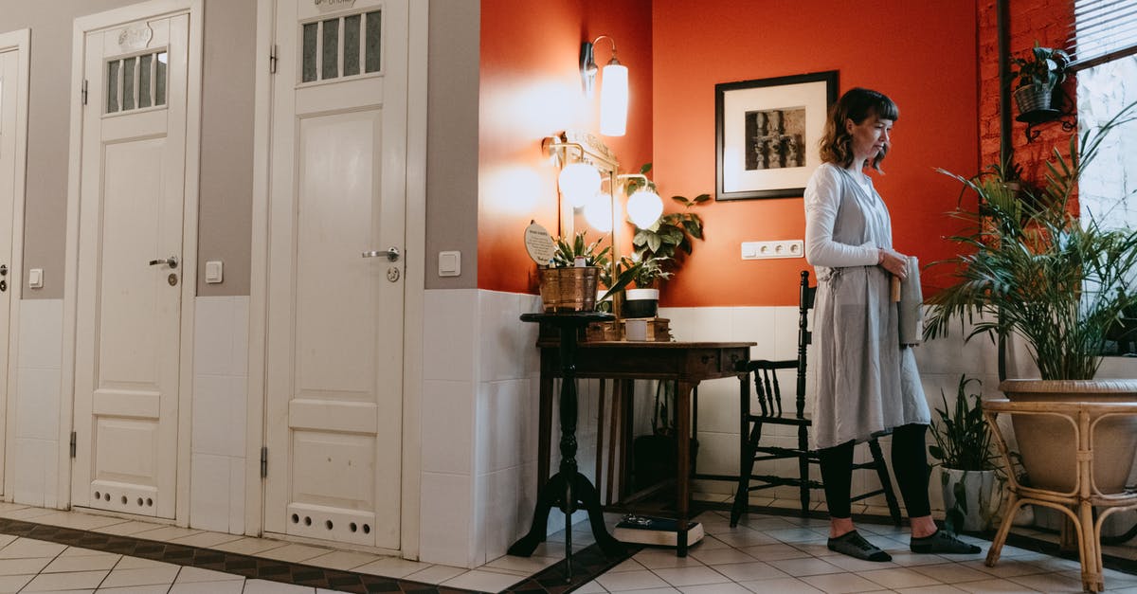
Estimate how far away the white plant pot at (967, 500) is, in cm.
339.8
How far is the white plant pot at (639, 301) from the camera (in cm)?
375.6
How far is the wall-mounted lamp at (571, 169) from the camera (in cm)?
363.9
